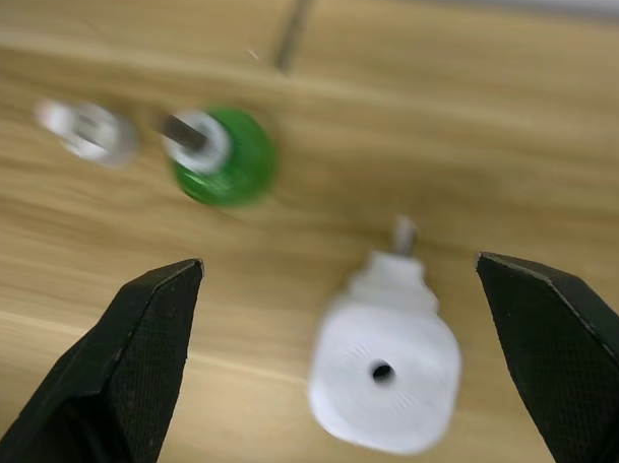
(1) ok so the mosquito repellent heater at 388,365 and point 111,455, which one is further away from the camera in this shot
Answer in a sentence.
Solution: That's the mosquito repellent heater at 388,365.
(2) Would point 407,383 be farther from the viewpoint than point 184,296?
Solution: yes
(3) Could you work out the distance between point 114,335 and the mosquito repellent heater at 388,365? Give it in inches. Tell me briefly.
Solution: 4.0 in or so.
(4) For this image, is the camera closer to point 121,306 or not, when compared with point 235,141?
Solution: yes
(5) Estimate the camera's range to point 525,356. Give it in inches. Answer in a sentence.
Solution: Its depth is about 3.2 in.
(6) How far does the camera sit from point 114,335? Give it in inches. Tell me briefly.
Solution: Approximately 2.5 in.
